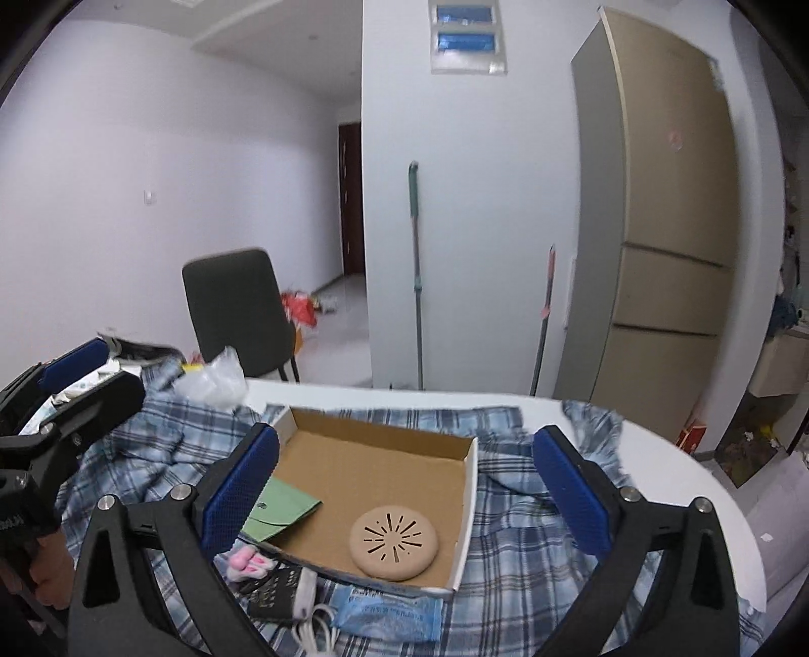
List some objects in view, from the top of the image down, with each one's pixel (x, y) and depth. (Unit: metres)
1. dark gray chair: [233, 299], 0.984 m
2. red plastic bag: [299, 307], 2.383 m
3. white plastic bag: [221, 384], 0.437 m
4. cardboard box: [355, 467], 0.339 m
5. green paper envelope: [279, 505], 0.261 m
6. round beige disc: [390, 543], 0.236 m
7. pink and white toy: [246, 563], 0.190 m

